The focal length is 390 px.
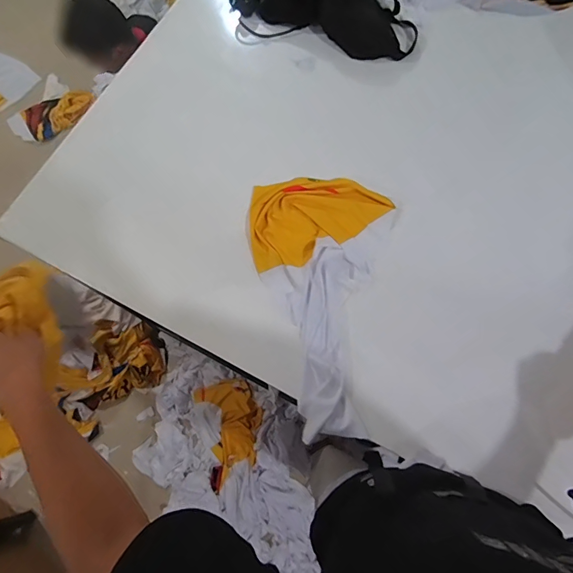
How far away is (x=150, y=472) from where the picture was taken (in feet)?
4.692

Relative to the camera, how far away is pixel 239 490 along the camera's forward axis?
136.1 cm

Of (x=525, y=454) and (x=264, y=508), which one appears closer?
(x=525, y=454)

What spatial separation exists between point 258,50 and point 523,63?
1.964 feet

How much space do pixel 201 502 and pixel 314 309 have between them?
40.77 inches

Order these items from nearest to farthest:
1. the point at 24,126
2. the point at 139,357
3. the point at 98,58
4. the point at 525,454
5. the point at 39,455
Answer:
1. the point at 39,455
2. the point at 525,454
3. the point at 98,58
4. the point at 139,357
5. the point at 24,126

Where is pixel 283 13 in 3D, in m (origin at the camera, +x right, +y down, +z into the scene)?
(-0.007, -0.639, 0.918)

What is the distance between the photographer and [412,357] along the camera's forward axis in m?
0.692

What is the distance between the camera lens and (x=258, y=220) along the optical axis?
75.5cm

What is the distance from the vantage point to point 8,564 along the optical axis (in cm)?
122.2

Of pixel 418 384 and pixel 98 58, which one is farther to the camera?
pixel 98 58

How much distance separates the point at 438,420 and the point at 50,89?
2412 millimetres

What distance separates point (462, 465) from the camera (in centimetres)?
62.6

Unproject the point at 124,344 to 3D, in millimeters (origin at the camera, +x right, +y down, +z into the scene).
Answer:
(-615, 218, 1481)

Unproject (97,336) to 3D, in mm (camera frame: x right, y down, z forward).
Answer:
(-687, 182, 1423)

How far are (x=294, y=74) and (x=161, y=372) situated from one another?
1159mm

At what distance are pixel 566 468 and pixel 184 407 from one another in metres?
1.208

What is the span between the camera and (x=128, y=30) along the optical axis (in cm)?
128.5

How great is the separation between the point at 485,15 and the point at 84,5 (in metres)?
1.118

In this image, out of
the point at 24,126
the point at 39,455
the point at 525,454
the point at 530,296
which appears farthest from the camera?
the point at 24,126

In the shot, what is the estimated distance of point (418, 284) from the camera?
0.726 metres

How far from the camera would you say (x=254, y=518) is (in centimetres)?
134.3

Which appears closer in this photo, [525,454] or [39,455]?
[39,455]
